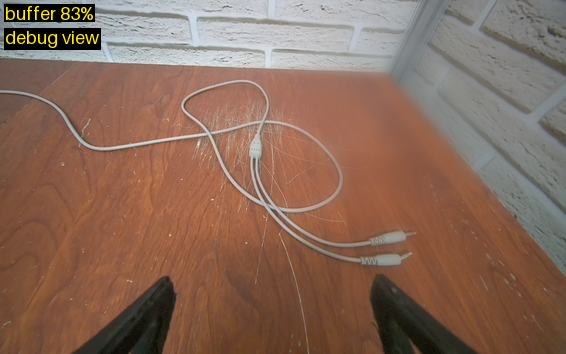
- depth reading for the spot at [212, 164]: 23.2 centimeters.
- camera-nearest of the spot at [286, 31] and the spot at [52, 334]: The spot at [52, 334].
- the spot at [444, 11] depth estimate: 34.6 centimeters.
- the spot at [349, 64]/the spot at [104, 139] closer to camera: The spot at [104, 139].
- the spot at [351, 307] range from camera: 15.3 centimeters.
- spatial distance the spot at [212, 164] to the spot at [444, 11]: 46.5 centimeters.
